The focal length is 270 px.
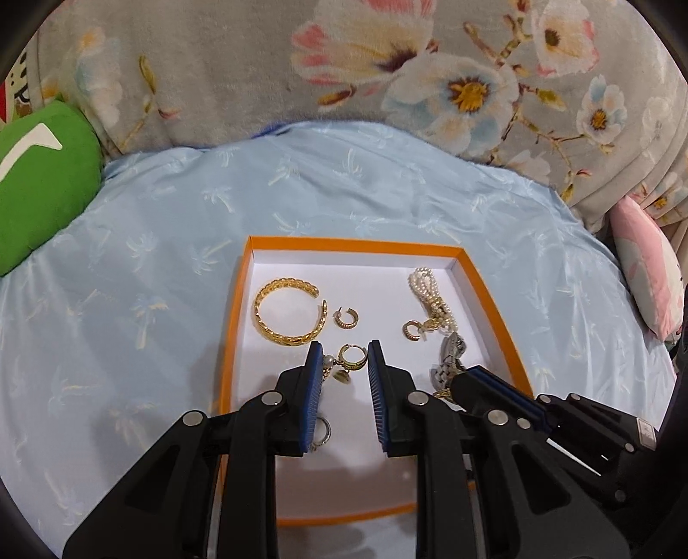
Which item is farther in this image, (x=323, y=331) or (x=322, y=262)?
(x=322, y=262)

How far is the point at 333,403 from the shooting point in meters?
0.159

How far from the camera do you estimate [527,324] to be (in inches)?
9.04

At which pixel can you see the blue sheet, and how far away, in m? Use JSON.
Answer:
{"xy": [171, 257], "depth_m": 0.209}

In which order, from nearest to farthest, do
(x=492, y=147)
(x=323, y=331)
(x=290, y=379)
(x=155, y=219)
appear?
(x=290, y=379) < (x=323, y=331) < (x=155, y=219) < (x=492, y=147)

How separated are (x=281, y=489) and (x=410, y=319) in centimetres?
16.2

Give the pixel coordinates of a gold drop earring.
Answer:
[353,359]

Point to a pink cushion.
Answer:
(649,275)

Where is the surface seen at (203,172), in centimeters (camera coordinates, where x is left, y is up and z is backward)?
(18.2, 13.8, -28.8)

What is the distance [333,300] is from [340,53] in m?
0.311

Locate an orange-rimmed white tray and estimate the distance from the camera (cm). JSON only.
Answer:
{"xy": [353, 246], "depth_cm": 22.9}

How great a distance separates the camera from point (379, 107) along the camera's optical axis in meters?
0.327

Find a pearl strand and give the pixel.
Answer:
(424, 283)

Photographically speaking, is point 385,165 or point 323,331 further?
point 385,165

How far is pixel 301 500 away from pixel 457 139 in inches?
19.15

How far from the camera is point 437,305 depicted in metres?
0.215

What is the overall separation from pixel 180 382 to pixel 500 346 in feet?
0.801

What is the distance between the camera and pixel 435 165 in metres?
0.338

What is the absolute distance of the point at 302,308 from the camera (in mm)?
204

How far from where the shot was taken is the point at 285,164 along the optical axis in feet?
1.027

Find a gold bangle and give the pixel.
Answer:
(287, 340)

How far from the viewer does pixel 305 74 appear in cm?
27.5

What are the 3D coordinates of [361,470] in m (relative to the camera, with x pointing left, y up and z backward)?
(-0.011, -0.116, -0.130)
